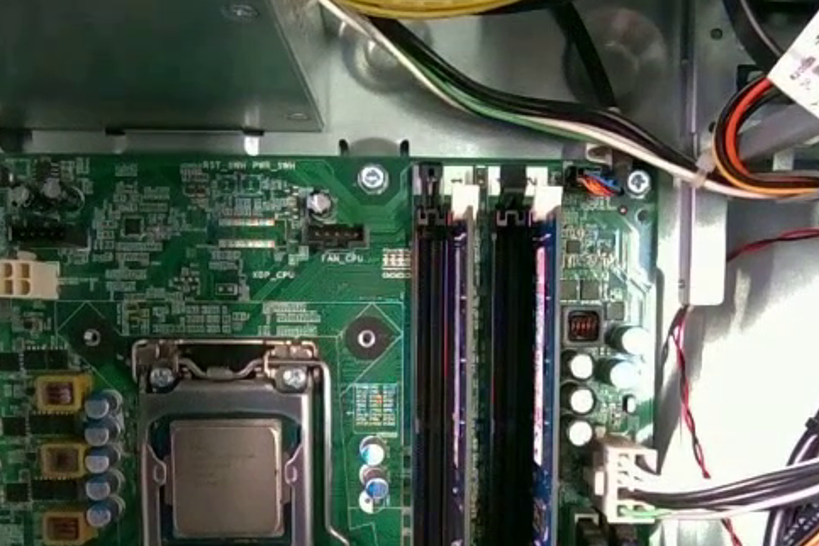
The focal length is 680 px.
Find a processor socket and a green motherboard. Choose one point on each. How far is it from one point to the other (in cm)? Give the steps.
Processor socket: pixel (224, 482), depth: about 18.1 cm
Green motherboard: pixel (138, 231), depth: about 18.2 cm
Offset across the image: about 7.2 cm
Depth offset = 18.2 - 18.1 = 0.1 cm
Total distance = sqrt(offset across the image^2 + depth offset^2) = sqrt(7.2^2 + 0.1^2) = 7.2 cm
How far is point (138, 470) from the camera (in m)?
0.182
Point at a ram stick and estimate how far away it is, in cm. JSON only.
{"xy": [462, 402], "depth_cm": 17.9}
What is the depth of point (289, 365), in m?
0.183
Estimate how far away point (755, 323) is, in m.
0.203
